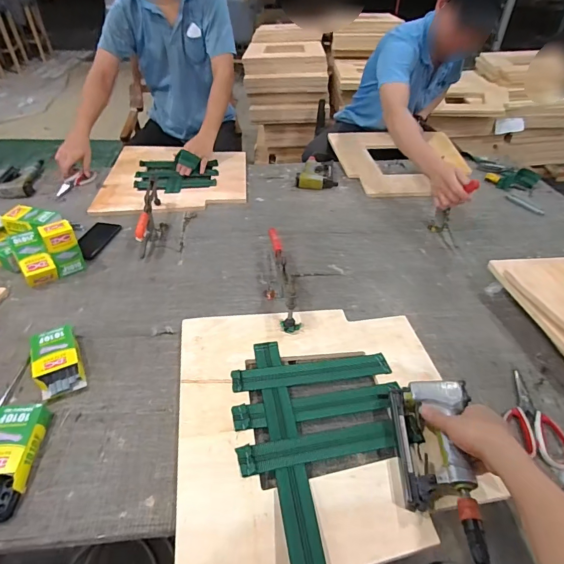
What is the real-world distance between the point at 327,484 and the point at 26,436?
465 millimetres

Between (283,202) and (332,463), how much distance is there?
818 mm

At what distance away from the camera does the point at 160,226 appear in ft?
3.630

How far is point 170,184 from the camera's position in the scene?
4.207 feet

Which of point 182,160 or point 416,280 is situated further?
point 182,160

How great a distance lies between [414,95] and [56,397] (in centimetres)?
150.0

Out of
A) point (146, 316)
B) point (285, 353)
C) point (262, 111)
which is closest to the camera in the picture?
point (285, 353)

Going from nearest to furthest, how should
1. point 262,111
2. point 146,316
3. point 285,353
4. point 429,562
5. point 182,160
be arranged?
point 285,353 < point 146,316 < point 429,562 < point 182,160 < point 262,111

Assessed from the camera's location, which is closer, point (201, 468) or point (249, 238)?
point (201, 468)

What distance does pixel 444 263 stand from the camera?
1.006m

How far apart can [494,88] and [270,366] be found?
2455 millimetres

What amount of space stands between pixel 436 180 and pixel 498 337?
452 millimetres

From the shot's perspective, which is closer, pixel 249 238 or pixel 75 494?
pixel 75 494

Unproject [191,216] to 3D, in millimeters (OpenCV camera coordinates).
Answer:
(-272, -196, 1156)

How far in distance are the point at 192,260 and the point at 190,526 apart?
0.622 metres

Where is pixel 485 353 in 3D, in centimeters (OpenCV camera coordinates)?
(40.5, 14.3, 77.1)

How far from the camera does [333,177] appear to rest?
136.3 centimetres

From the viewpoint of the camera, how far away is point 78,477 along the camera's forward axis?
1.901ft

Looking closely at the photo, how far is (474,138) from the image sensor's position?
2326mm

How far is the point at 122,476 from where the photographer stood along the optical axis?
0.584m

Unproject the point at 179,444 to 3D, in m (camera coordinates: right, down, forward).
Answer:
(-0.161, 0.255, 0.605)

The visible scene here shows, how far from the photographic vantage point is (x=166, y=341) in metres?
0.784

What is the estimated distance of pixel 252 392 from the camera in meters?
0.687
